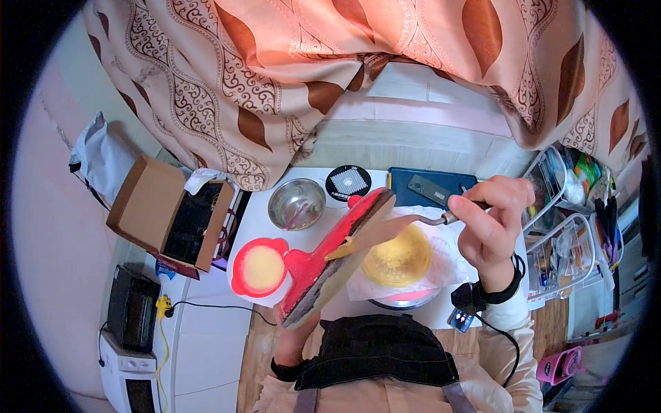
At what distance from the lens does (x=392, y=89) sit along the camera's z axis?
518 mm

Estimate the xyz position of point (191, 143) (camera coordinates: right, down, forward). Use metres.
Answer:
(-0.538, -0.241, 0.634)

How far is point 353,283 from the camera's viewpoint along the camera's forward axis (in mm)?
515

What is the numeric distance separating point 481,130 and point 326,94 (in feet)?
1.75

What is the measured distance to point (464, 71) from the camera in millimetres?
344

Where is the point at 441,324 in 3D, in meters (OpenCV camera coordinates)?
(0.340, 0.371, 0.535)

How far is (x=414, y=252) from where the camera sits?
504mm

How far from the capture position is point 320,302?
14.0cm

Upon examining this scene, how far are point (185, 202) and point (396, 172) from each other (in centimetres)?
93.0

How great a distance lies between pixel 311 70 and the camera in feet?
1.54

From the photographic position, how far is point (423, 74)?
0.45m

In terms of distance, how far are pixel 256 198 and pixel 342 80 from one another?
2.002 ft

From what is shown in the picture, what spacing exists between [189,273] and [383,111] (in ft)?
3.21

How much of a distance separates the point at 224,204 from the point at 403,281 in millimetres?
680

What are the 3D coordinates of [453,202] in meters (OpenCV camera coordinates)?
(0.089, -0.004, 0.141)

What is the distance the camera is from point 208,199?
0.78 m

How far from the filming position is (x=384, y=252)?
0.51m
